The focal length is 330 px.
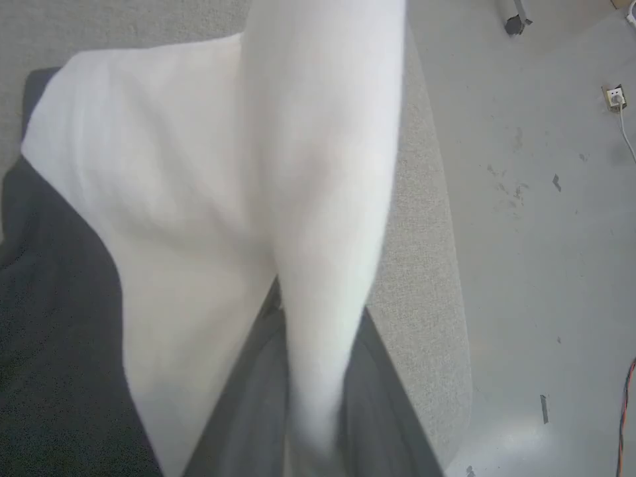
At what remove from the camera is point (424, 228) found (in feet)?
0.994

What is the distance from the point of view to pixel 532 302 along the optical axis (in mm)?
872

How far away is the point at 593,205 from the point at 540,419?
761 mm

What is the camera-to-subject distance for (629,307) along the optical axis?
1.126 m

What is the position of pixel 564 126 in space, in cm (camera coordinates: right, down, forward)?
(85.1, -38.6, 114.8)

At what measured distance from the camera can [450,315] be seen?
310 mm

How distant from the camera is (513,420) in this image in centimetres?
75.2

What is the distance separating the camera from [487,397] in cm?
72.6

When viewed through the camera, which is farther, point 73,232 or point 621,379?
point 621,379

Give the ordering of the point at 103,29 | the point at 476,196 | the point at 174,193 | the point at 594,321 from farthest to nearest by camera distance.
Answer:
the point at 594,321 → the point at 476,196 → the point at 103,29 → the point at 174,193

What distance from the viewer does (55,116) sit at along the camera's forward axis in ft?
0.409

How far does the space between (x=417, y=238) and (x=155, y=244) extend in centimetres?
22.7

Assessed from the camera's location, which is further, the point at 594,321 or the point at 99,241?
the point at 594,321

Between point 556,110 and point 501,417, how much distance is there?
40.16 inches

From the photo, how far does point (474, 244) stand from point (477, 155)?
0.256 meters

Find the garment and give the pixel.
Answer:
(302, 165)

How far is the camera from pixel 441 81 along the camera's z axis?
88.5 cm

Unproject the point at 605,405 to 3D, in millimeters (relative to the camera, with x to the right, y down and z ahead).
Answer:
(833, 484, 951)
